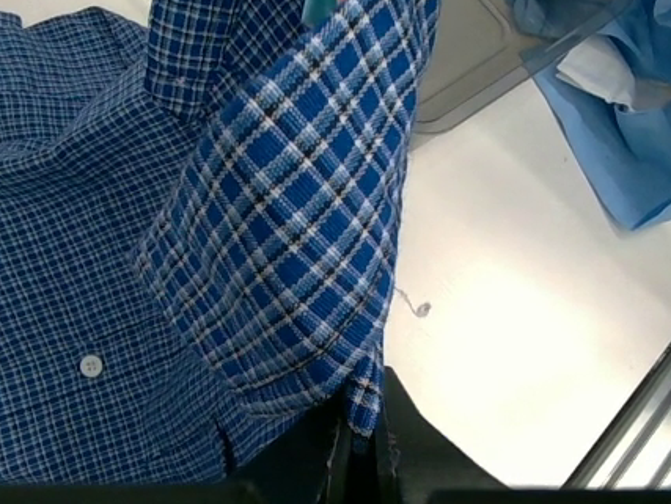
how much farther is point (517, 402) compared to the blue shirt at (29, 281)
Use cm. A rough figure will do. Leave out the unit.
10
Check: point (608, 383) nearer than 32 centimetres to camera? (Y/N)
N.
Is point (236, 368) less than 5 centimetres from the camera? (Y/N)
N.
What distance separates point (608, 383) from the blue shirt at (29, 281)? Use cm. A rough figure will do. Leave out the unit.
44
